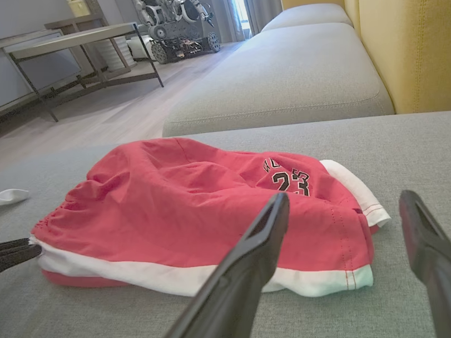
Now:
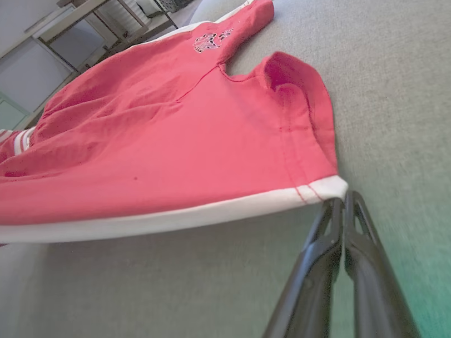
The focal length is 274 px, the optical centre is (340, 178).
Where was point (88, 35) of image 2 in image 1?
[65, 62]
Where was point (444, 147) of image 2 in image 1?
out of view
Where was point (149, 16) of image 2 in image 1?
[136, 59]
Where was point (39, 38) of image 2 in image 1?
[11, 54]
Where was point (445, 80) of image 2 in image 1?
[389, 313]
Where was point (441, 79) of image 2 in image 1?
[387, 311]
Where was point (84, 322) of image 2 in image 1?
out of view
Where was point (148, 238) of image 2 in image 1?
out of view
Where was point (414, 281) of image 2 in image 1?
out of view
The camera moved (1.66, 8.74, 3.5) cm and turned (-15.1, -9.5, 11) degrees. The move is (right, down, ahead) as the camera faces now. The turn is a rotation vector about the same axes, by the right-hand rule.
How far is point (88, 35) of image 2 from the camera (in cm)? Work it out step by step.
Match in image 1: (65, 62)
Lens distortion: too large to triangulate
Depth by eye ≈ 215.7 cm
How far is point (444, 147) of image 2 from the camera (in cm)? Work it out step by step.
Match in image 1: out of view, so can't triangulate
Depth by eye ≈ 13.7 cm
